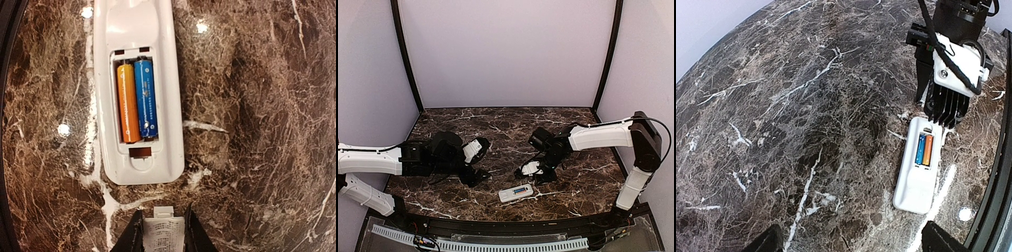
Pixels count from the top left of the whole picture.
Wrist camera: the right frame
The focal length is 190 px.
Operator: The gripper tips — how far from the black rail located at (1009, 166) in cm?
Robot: 29.9 centimetres
